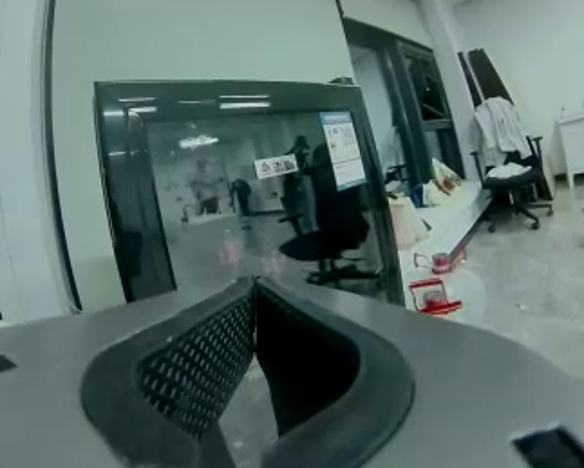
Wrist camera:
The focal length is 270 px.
Input: The point at 47,150 vs the glossy black panel at pixel 225,181, which is nearer the lens?
Output: The nearer one is the glossy black panel at pixel 225,181.
Input: How distant is the glossy black panel at pixel 225,181 from the point at 264,94?
Output: Estimated: 11.7 centimeters.
Input: distance the point at 275,2 and the point at 487,237
Output: Roughly 254.2 centimeters in a straight line.
Input: Can you see whether the point at 358,74 or the point at 349,161 is farther from the camera?
Output: Farther: the point at 358,74
Input: what is distance of the point at 264,94 to the camera
Output: I'd say 28.9 centimeters.
Input: How far would I have to move to get from the point at 47,150 to the point at 358,74 in a straight line?
Output: It comes to 244.4 centimeters.
Input: Estimate how far from the lens the point at 275,2 is.
Output: The depth is 117.9 centimeters.
